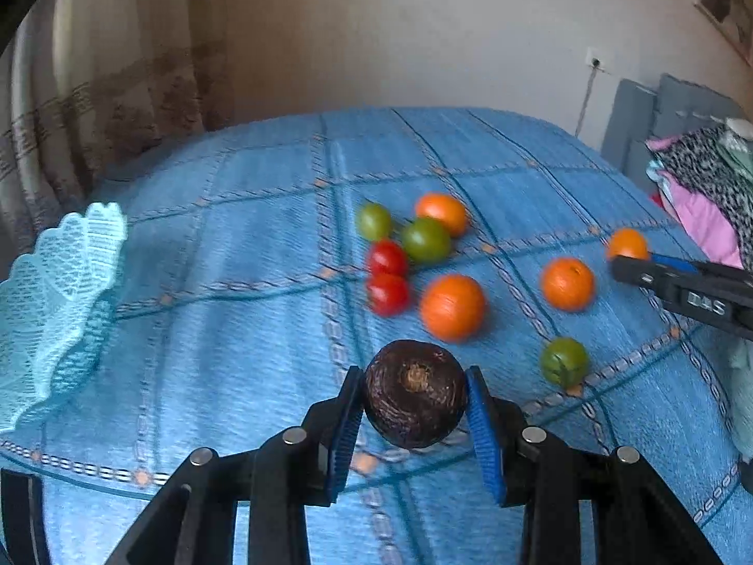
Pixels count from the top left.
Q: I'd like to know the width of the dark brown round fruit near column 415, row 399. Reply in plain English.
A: The width across the dark brown round fruit near column 415, row 399 works out to 35 millimetres.
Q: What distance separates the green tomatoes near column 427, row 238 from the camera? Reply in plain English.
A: From the lens, the green tomatoes near column 427, row 238 is about 215 millimetres away.
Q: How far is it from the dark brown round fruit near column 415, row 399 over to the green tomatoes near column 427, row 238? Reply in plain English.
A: The distance of the dark brown round fruit near column 415, row 399 from the green tomatoes near column 427, row 238 is about 136 millimetres.
